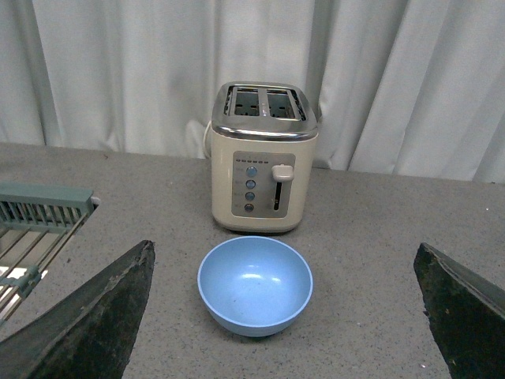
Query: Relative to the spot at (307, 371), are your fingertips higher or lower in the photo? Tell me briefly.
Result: The fingertips are higher in the photo.
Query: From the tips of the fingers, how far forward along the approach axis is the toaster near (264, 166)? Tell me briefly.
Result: Estimated 12.4 inches.
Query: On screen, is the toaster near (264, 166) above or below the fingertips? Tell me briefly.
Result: In the picture, the toaster near (264, 166) is above the fingertips.
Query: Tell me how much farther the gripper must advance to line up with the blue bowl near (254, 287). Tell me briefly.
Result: Roughly 8.9 inches ahead of the tips.
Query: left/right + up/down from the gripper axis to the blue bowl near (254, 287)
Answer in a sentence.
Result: Move 0.3 inches left and 10.0 inches down.
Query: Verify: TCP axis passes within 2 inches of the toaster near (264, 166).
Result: nope
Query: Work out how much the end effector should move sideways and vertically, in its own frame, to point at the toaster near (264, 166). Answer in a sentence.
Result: It's 0.3 inches right and 4.6 inches down.
